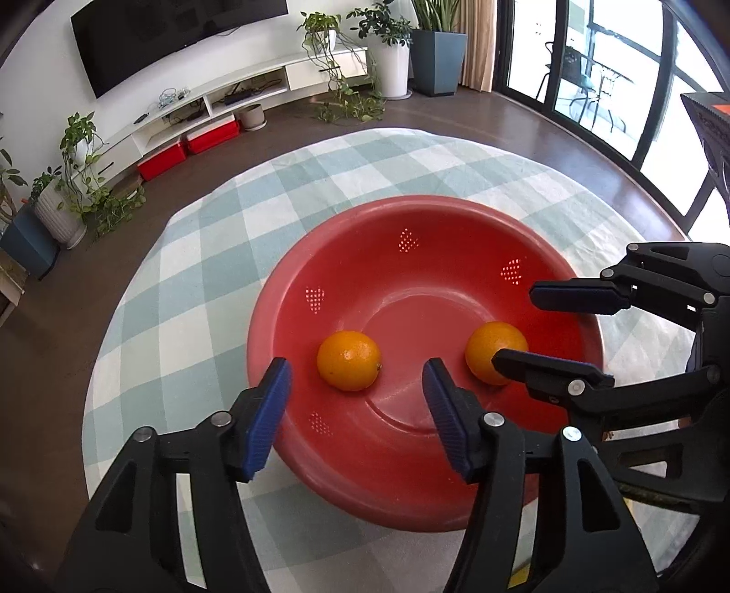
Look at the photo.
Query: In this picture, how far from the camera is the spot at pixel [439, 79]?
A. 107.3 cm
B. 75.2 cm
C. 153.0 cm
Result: C.
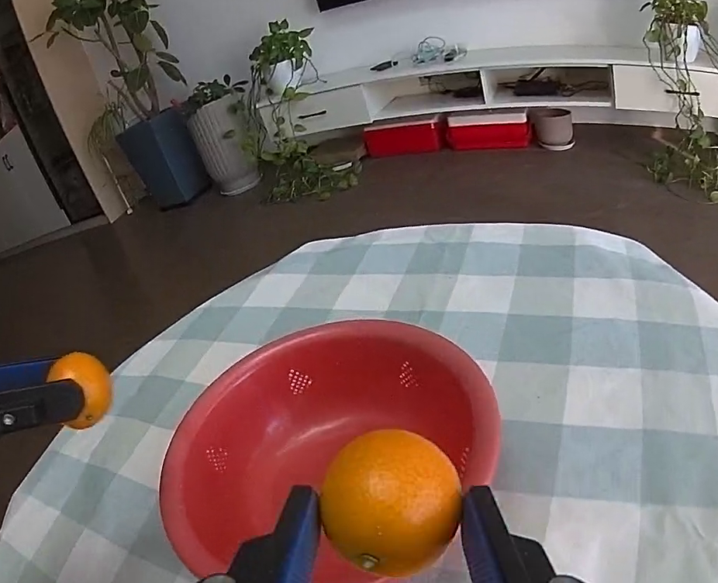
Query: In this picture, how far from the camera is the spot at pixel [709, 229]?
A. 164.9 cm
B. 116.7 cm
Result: B.
